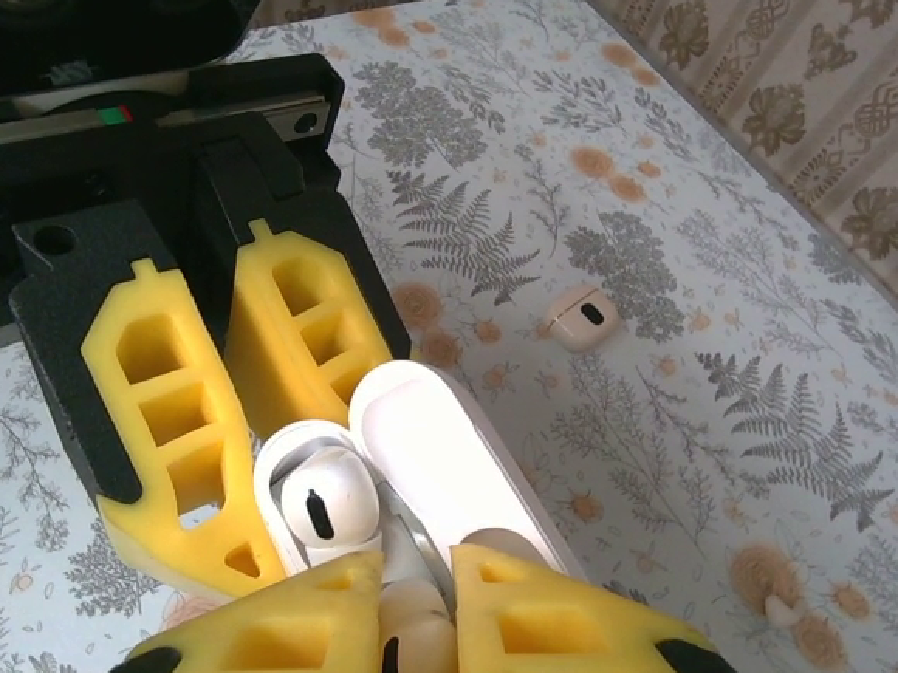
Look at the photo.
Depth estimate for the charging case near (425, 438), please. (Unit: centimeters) 10.1 centimeters
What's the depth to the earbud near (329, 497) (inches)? 3.8 inches
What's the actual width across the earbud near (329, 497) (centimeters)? 1.5 centimeters
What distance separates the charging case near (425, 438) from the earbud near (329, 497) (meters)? 0.018 meters
